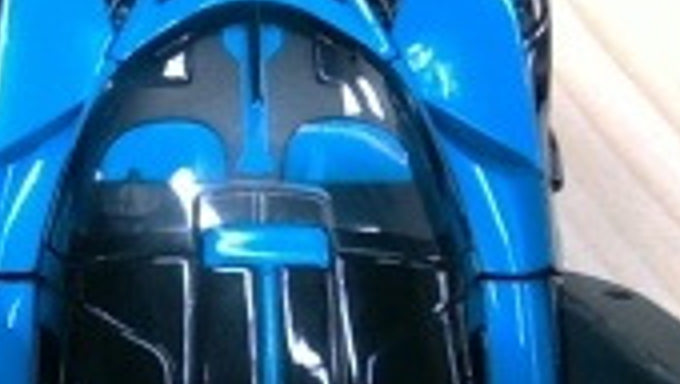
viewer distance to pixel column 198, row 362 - 7.3 centimetres.
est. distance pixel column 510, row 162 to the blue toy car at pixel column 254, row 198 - 2.5 centimetres.
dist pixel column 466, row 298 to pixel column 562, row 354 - 1.1 centimetres.
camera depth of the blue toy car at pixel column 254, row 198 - 8.0 centimetres.
